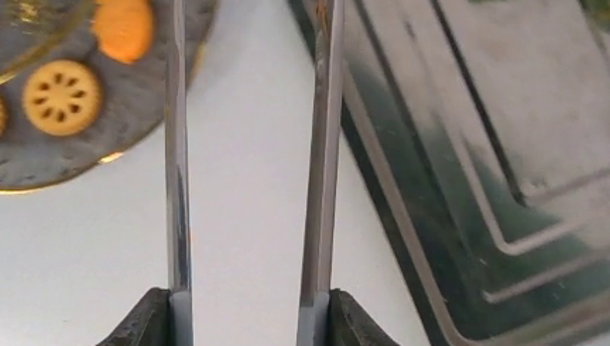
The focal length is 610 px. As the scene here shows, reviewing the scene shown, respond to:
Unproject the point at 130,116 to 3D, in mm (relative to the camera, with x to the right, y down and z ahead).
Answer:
(-105, -33, 362)

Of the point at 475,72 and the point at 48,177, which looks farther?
the point at 475,72

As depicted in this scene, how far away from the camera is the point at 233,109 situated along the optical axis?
14.65 inches

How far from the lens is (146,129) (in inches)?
14.14

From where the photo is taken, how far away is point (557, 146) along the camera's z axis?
1.261 feet

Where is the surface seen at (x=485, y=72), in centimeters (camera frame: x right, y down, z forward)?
(10.9, -6.0, 38.7)

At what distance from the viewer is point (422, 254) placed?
0.367 meters

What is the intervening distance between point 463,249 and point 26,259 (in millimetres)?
262

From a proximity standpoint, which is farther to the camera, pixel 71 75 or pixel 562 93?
pixel 562 93

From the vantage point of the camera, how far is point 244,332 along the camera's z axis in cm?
35.3

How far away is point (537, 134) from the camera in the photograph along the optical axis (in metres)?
0.384

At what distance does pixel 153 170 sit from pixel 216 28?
0.095 m

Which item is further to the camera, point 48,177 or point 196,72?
point 196,72

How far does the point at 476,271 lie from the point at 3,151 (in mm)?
289

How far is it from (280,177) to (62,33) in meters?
0.165

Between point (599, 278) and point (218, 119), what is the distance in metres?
0.249

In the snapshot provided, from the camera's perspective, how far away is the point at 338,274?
36.3cm

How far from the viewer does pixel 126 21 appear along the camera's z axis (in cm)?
35.2

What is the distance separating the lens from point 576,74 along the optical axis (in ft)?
1.286

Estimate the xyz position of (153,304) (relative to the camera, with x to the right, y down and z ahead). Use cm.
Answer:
(-3.2, 2.7, 12.3)

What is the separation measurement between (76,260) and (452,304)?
22.6 centimetres
